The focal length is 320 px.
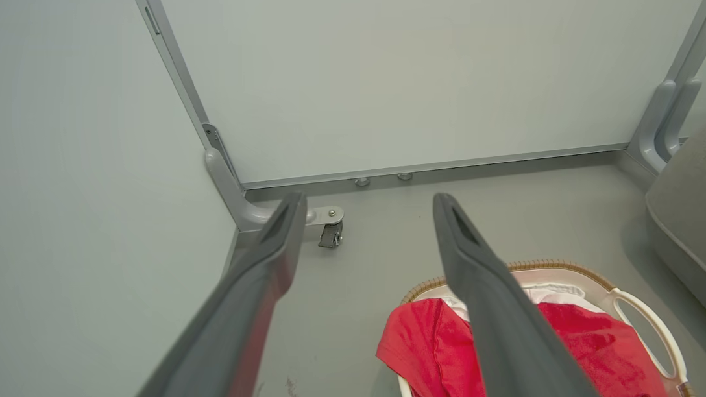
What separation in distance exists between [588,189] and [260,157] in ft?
2.462

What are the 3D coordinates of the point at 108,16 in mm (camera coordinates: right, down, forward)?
(-257, -191, 319)

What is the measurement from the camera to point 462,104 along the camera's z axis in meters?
0.621

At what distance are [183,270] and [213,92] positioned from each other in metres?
0.322

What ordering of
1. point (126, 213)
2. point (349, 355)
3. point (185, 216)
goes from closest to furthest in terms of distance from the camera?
point (126, 213) < point (185, 216) < point (349, 355)

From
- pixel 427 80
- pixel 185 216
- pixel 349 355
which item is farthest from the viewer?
pixel 427 80

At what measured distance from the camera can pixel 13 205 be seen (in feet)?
0.712

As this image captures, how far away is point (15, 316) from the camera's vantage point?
0.213 m

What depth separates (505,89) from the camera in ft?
1.988

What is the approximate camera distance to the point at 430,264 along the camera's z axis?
0.617 metres

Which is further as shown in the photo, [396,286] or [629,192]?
[629,192]

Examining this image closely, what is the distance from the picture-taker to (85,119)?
0.939 ft

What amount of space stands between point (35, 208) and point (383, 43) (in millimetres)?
500

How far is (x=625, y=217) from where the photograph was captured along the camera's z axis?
25.61 inches

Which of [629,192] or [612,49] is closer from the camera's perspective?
[612,49]

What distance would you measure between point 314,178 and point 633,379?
0.600 meters

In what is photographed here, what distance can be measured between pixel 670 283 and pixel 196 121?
0.857 m

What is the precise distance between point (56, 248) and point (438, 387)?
394mm

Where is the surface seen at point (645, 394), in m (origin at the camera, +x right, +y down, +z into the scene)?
(0.273, 0.183, 0.281)

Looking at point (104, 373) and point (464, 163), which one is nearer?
point (104, 373)

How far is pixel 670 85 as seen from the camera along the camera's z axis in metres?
0.608

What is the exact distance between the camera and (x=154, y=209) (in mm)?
380

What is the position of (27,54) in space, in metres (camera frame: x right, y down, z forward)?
(-0.250, -0.111, 0.231)
